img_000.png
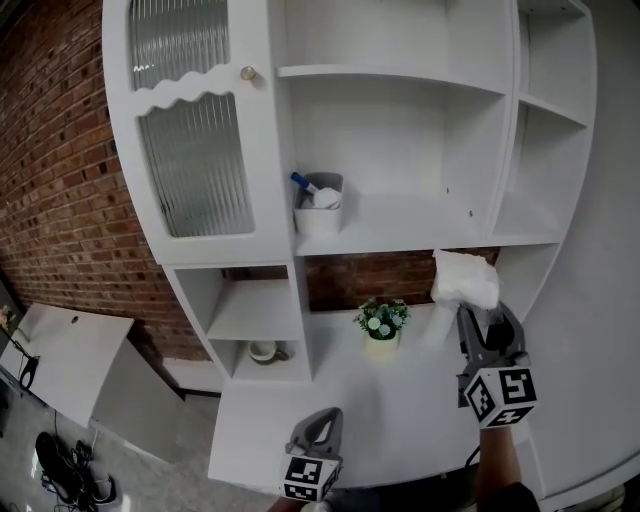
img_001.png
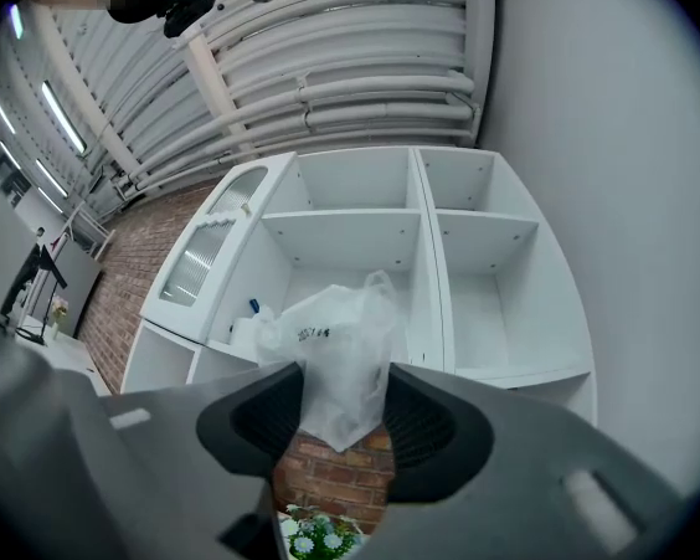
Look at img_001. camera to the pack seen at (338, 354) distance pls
3.6 in
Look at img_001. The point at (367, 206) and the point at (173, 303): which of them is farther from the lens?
the point at (367, 206)
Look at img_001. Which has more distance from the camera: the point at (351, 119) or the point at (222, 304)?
the point at (351, 119)
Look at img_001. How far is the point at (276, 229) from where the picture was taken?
17.9 in
